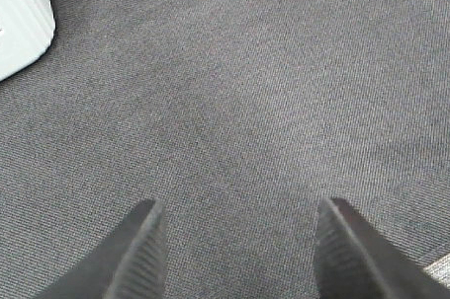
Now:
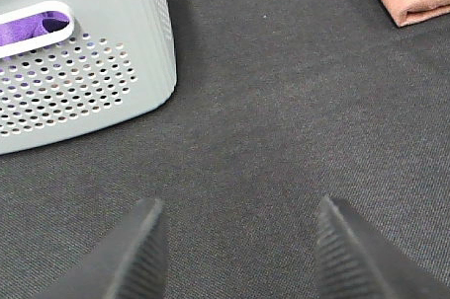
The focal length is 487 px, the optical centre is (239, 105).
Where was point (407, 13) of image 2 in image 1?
out of view
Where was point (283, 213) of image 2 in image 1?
[199, 152]
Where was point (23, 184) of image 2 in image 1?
out of view
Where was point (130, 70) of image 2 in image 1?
out of view
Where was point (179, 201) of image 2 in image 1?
[85, 160]
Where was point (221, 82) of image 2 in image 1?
[108, 17]
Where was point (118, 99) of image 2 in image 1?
out of view
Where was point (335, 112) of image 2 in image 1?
[239, 34]
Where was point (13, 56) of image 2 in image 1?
out of view
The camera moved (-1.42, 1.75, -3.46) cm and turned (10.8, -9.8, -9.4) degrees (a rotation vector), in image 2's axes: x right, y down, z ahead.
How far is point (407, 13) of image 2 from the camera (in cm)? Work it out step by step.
In image 1: out of view, so can't triangulate
Depth by eye ≈ 51.7 cm
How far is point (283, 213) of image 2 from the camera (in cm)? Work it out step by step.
In image 1: (199, 152)
Lens distortion: small
Corrected for the turn = (199, 152) rotated by (-10.8, 9.8, 9.4) degrees = (267, 247)
Shift in y = 247 − 213 = 34 px
Pixels from centre = 247 − 105 = 142 px
Depth = (focal length × move down − pixels from centre × move ahead) ÷ shift = (487 × 1.75 − 142 × (-3.46)) ÷ 34 = (852.25 − (-491.32)) ÷ 34 = 1343.57 ÷ 34 = 39.5 cm
